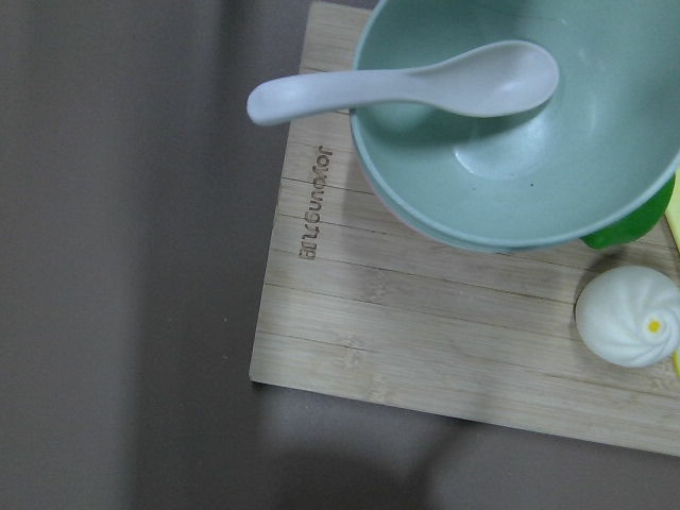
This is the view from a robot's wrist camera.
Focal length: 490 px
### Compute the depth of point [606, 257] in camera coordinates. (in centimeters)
31.2

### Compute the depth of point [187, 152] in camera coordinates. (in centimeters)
31.8

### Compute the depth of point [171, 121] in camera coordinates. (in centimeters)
31.7

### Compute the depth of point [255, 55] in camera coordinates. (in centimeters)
31.2

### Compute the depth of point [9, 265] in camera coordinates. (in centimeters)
32.7

